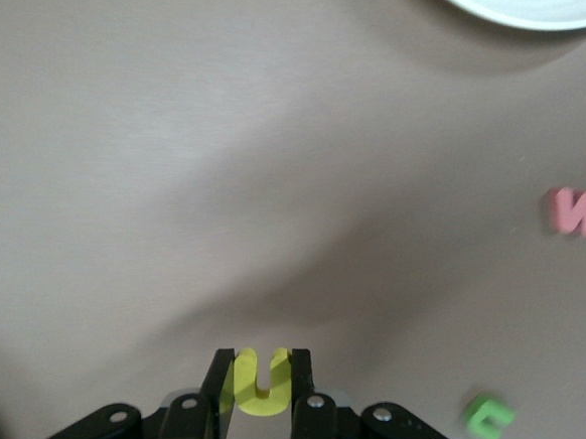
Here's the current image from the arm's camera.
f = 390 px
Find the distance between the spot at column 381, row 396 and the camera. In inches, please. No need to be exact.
9 inches.
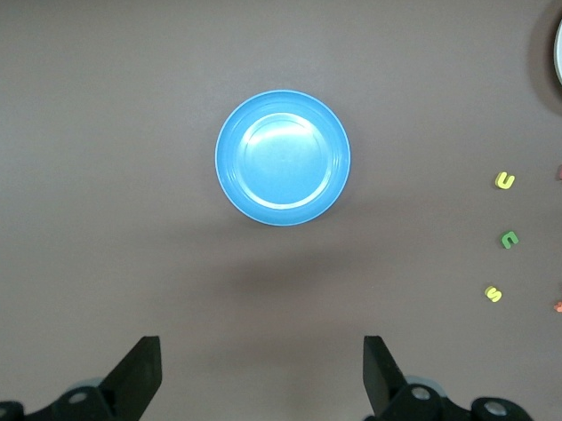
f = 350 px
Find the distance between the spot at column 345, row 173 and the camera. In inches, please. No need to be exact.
20 inches.
